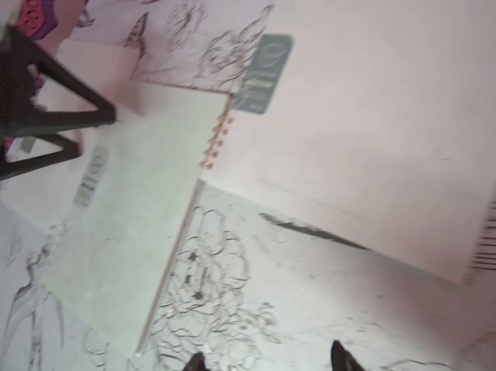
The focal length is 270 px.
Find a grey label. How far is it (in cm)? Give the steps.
Pixel: (264, 72)
Edges: (248, 111), (280, 34)
Size in the image = √((280 - 248)² + (111 - 34)²) = 83 px
Real size ≈ 6.6 cm
Distance = focal length × real size / size in the image = 270 × 6.6 / 83 = 21.5 cm
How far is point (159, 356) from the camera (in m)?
0.214
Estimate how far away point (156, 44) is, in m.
0.298
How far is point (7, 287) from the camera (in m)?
0.314
